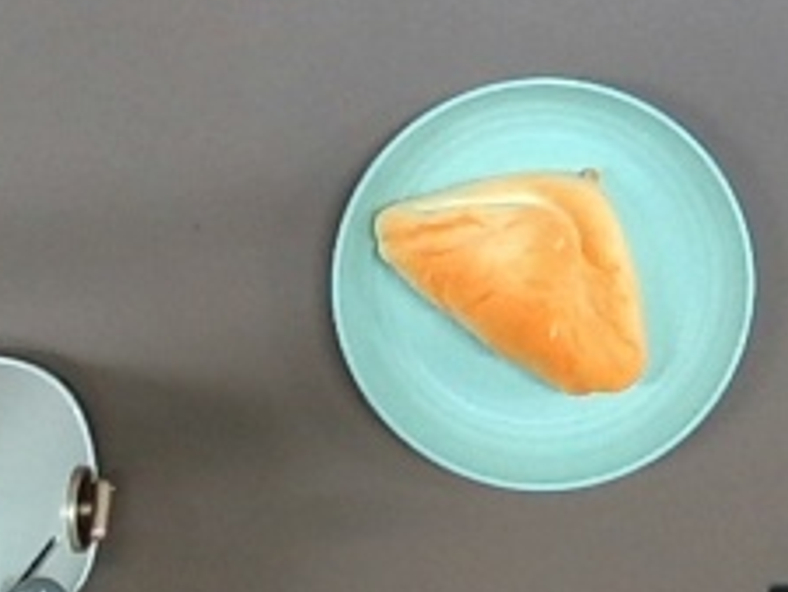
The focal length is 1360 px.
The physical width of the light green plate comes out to 19.9 cm.
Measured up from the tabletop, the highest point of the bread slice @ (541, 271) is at 4.5 cm.
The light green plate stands 1.7 cm high.
